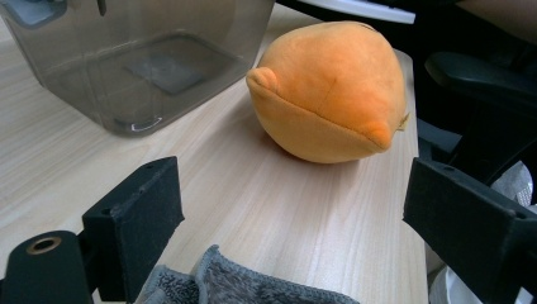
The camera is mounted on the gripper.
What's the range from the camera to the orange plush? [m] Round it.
The camera is 0.19 m from the orange plush.
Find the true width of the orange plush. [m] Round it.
Around 0.12 m across.
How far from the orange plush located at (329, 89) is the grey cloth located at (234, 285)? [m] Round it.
About 0.14 m.
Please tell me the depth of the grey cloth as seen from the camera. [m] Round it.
The camera is 0.15 m from the grey cloth.
